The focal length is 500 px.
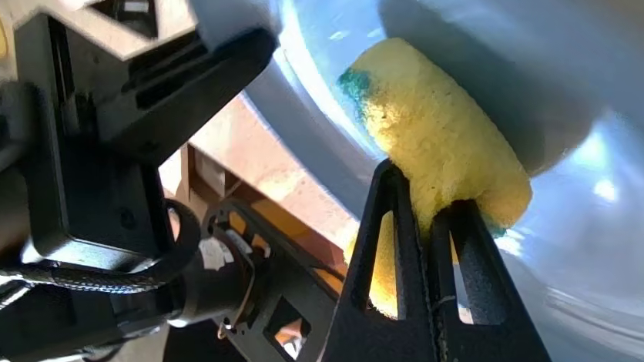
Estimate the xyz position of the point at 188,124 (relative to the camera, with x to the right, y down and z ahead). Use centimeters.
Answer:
(-5.2, -2.2, 20.4)

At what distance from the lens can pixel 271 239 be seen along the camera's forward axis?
1.800 feet

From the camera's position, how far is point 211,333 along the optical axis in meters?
1.06

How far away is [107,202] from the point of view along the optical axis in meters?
0.20

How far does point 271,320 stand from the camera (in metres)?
0.55

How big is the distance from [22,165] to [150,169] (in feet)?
0.15

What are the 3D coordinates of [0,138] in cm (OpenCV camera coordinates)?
(-11.5, -1.5, 19.0)

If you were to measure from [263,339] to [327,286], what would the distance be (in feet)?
0.36

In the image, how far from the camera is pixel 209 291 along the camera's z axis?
0.52 m

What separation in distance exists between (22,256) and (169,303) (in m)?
0.30

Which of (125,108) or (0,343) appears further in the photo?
(0,343)

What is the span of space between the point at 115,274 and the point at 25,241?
4.0cm

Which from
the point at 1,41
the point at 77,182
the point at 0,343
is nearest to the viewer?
the point at 77,182

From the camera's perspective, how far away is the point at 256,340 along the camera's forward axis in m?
0.56

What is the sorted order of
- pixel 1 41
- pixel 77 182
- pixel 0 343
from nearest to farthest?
pixel 77 182 → pixel 0 343 → pixel 1 41

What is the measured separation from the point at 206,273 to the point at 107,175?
33.5cm

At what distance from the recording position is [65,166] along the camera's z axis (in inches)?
7.47

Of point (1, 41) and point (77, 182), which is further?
point (1, 41)

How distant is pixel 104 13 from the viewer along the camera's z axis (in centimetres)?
61.9

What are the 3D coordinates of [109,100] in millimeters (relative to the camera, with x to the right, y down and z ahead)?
(-81, -31, 201)

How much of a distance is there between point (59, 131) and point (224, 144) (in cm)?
33.8

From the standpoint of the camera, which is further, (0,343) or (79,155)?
(0,343)

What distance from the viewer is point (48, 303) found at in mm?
419
